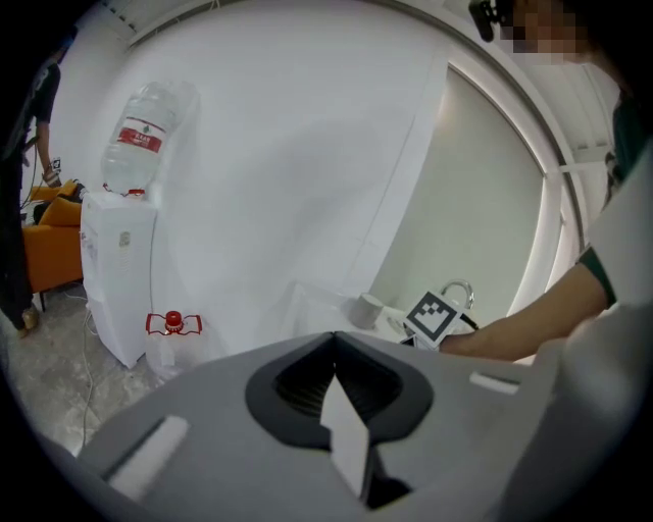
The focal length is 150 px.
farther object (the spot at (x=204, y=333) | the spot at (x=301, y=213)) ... The spot at (x=204, y=333)
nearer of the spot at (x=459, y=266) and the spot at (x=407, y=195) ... The spot at (x=407, y=195)
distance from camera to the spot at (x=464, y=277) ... 73 cm
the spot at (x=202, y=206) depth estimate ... 47 cm
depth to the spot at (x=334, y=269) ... 53 cm
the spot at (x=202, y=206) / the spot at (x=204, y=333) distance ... 58 cm
